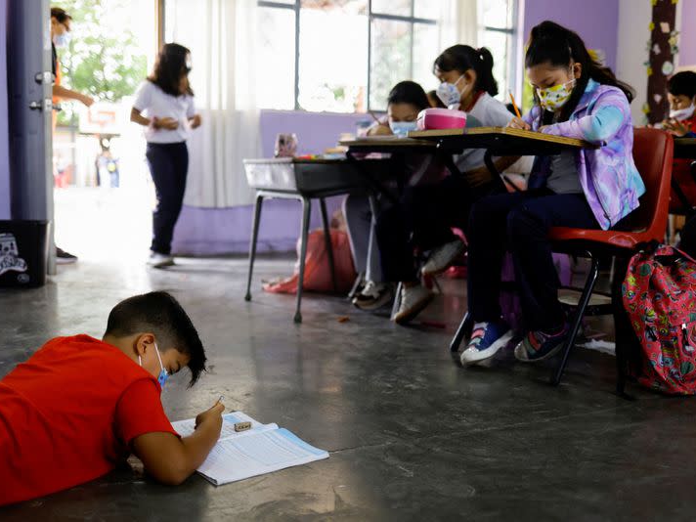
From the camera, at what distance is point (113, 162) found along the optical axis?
594 inches

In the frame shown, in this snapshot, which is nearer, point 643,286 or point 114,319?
point 114,319

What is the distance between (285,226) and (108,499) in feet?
15.3

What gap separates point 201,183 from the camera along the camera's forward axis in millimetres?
5651

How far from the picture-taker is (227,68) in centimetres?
559

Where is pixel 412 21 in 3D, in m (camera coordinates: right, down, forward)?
(0.51, -1.91, 6.39)

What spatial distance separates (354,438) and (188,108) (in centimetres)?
377

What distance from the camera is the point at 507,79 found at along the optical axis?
22.6 ft

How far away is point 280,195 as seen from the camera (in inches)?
134

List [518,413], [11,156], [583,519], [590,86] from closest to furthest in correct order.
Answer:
[583,519], [518,413], [590,86], [11,156]

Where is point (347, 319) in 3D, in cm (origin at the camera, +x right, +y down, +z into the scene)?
(0, 24, 325)

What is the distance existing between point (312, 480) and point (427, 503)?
0.24 meters

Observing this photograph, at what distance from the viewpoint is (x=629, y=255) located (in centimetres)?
231

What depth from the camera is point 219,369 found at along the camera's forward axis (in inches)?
94.6

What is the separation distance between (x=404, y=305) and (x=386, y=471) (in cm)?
155

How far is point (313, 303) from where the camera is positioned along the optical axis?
364 cm

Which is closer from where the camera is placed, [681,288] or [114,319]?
[114,319]

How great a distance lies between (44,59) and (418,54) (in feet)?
10.3

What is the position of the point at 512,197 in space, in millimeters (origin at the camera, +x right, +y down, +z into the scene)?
(505, -194, 2468)

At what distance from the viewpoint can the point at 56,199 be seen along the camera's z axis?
11.8m

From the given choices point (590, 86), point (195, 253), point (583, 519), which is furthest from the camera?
point (195, 253)

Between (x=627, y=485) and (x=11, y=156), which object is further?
(x=11, y=156)

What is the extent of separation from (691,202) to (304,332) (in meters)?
1.89
